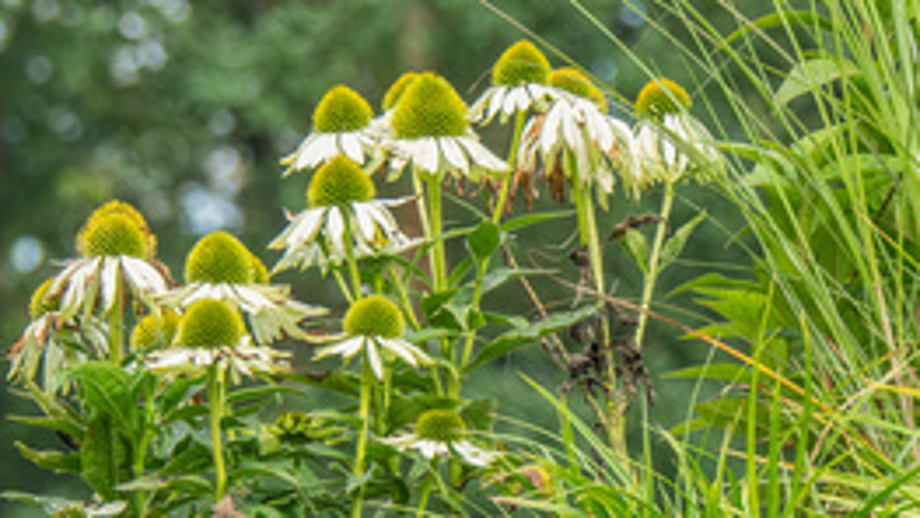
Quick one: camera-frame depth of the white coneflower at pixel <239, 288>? Approx. 158.9 centimetres.
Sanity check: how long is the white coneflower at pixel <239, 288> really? Approx. 9.1 centimetres.
